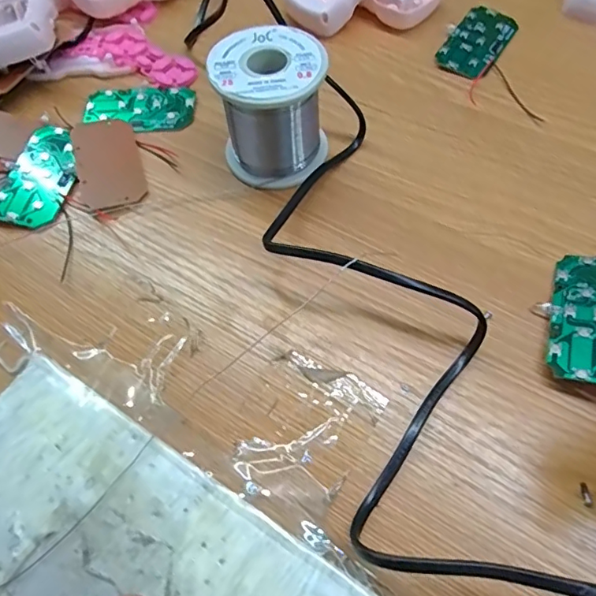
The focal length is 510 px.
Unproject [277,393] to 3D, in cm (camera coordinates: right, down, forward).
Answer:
(-0.9, 4.5, 23.8)

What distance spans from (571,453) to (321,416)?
0.357ft

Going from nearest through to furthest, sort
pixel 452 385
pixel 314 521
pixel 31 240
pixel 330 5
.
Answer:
pixel 314 521 → pixel 452 385 → pixel 31 240 → pixel 330 5

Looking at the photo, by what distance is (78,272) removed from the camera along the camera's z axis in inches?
11.01

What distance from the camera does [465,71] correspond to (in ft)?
1.130

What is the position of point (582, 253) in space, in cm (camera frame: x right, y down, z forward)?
(15.0, -2.4, 26.8)

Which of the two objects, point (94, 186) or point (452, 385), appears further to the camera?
point (94, 186)

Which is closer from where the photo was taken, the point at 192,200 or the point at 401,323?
the point at 401,323

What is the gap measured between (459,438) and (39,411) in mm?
192

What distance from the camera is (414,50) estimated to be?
0.363 metres

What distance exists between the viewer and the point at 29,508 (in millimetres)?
213

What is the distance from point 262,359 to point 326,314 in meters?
0.040

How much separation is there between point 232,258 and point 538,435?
6.84 inches

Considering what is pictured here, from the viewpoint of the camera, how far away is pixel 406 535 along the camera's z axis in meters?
0.206

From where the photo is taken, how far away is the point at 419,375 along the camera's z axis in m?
0.240

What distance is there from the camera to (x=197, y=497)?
21.2cm

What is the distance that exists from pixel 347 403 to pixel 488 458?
0.065 metres

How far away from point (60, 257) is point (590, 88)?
1.336ft

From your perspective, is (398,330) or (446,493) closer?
(446,493)

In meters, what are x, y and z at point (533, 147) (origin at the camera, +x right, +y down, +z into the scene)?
(0.142, -0.091, 0.306)

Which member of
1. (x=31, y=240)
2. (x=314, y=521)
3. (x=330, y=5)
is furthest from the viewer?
(x=330, y=5)

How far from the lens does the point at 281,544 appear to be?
0.662 ft

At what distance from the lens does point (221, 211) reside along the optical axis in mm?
296
